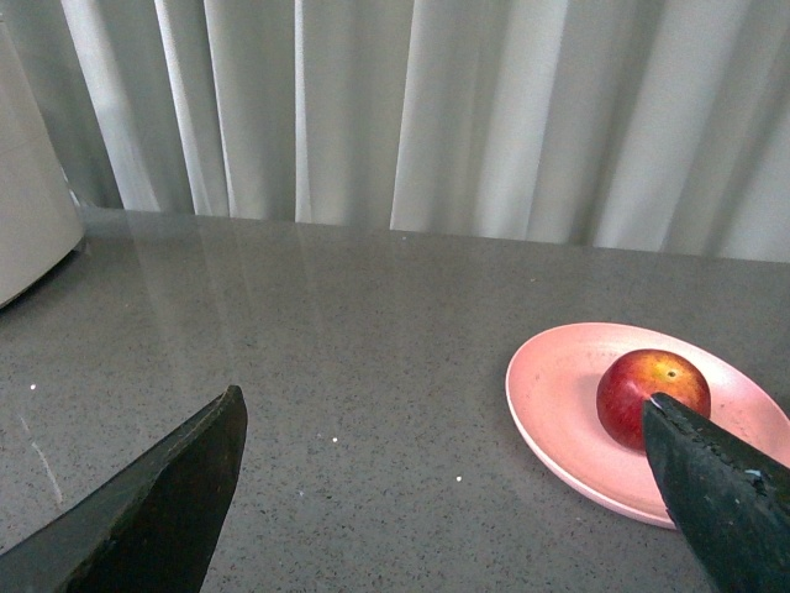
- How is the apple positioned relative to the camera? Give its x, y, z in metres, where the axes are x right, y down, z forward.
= (0.187, 0.053, 0.372)
